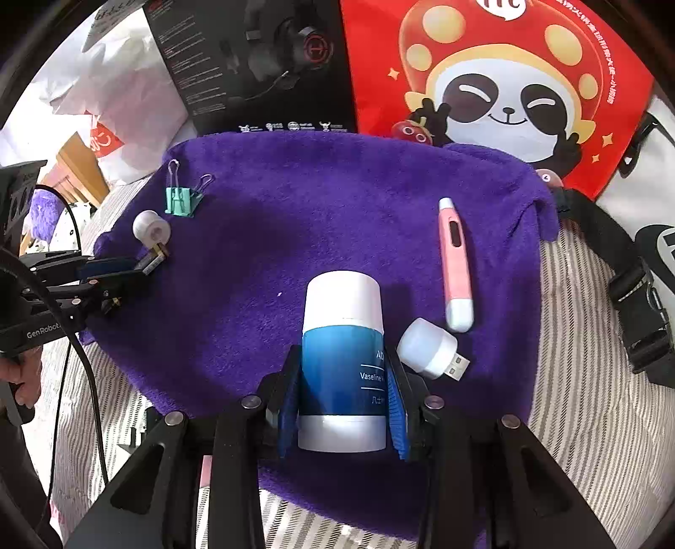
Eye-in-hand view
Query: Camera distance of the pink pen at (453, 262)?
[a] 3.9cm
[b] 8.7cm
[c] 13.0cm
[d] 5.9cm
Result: c
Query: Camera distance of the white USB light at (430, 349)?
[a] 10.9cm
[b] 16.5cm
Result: a
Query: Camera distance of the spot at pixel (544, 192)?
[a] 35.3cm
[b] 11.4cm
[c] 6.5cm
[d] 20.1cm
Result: b
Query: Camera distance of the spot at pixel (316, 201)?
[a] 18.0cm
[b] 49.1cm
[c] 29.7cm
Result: a
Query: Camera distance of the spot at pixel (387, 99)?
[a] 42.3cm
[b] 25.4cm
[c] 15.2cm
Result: c
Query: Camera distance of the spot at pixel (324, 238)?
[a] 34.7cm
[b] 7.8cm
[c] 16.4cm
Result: c
